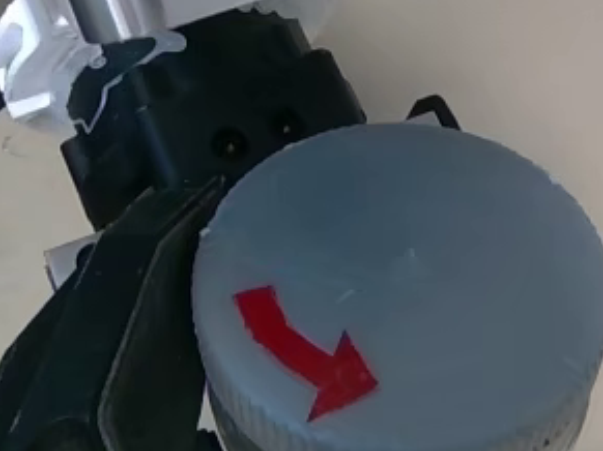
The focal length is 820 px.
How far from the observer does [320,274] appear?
0.10 meters

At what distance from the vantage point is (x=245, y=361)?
3.76 inches

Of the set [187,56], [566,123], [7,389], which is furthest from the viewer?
[566,123]

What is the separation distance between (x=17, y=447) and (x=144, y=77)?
0.09 m

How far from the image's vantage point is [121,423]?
0.09 meters

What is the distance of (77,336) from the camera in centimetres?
9.0

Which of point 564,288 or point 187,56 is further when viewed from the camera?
point 187,56

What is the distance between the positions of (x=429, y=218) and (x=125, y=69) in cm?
7.8

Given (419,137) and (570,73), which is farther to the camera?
(570,73)

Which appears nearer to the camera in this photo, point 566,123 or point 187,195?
point 187,195

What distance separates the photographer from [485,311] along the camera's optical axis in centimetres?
9.7

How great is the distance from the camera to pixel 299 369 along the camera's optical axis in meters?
0.09

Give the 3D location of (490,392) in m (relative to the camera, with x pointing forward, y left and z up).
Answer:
(0.091, -0.021, -0.019)

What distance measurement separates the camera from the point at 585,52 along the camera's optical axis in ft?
1.26

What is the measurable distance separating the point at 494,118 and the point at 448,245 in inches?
10.64

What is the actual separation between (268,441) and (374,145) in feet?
0.14

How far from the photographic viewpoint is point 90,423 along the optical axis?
81 mm

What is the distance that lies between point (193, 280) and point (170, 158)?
48 millimetres

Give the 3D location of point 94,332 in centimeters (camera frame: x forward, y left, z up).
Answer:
(9.1, 2.2, -1.1)

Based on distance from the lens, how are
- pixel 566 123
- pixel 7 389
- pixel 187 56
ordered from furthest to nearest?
pixel 566 123 > pixel 187 56 > pixel 7 389

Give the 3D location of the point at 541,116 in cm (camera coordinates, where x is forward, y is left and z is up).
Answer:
(36.0, -11.0, 5.0)

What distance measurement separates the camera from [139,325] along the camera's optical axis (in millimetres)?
94

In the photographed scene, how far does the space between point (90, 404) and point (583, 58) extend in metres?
0.35
